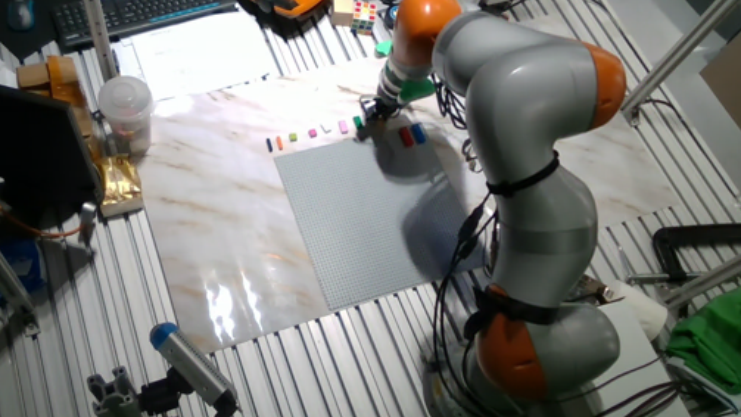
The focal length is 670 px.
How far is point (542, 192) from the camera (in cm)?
90.3
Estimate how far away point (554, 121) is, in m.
0.876
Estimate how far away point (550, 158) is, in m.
0.898
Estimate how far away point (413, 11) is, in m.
1.202
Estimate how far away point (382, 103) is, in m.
1.498
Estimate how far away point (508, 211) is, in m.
0.951
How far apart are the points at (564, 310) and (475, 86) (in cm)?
36.9
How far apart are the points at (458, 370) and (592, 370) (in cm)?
26.9
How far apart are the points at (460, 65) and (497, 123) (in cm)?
19.6
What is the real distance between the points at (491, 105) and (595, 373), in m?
0.427
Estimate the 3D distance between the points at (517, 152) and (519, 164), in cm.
1.7
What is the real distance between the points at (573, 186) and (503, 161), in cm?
10.5
